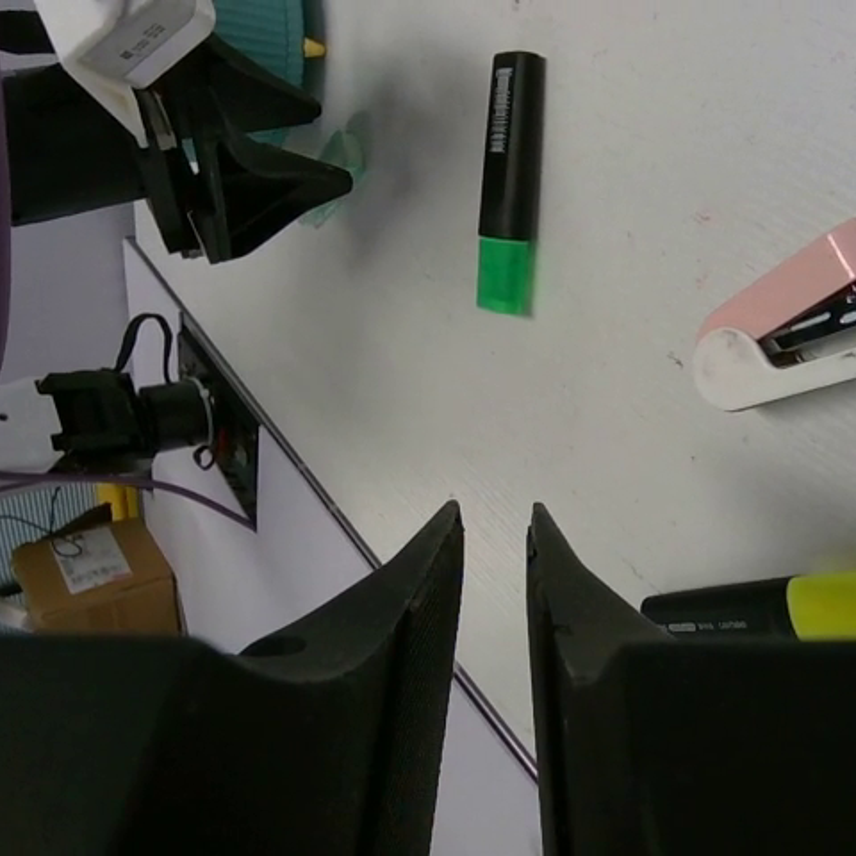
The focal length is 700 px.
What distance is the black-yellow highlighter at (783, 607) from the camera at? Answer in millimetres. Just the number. 230
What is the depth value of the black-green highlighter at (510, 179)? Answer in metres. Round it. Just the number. 0.29
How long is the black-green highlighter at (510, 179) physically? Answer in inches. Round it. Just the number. 4
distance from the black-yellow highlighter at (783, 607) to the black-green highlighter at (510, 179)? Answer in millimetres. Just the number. 197
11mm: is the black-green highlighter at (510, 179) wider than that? yes
